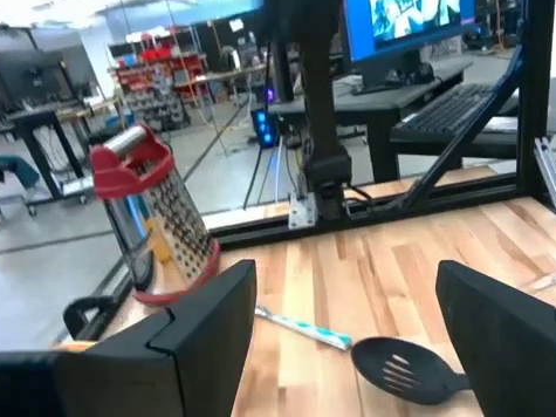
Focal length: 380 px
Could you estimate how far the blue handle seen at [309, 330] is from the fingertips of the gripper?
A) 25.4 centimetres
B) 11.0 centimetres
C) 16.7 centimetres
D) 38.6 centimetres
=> D
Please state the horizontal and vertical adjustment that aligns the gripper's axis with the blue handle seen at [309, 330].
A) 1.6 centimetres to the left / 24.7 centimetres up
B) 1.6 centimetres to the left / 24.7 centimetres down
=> B
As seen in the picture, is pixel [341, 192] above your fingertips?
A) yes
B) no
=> A
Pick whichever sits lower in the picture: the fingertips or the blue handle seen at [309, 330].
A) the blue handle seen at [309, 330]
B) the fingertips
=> A
